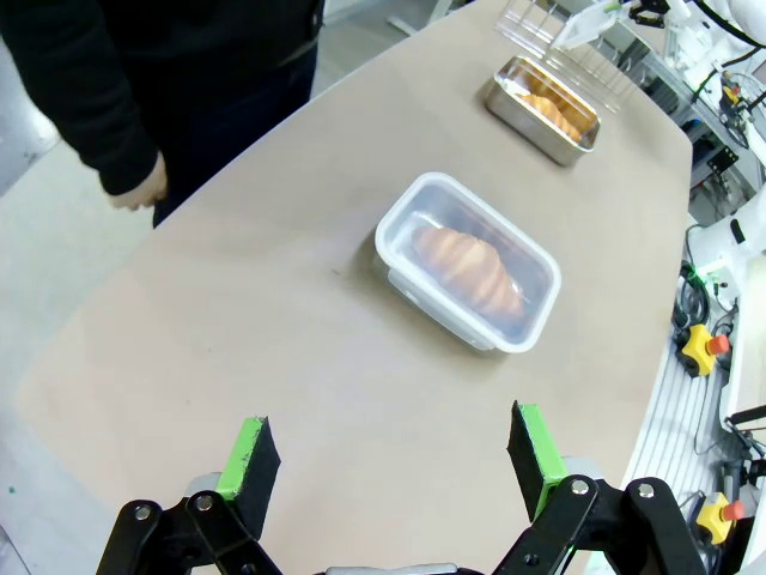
(1) Give me the range from the camera to the container seen at x=437, y=203.
Solution: 45.7 centimeters
(2) Checking: how far is the golden croissant-like bread seen at x=463, y=262 from my camera right now?
Solution: 43.8 centimeters
(3) I'm curious how long the container seen at x=437, y=203 is.
Solution: 19.1 centimeters
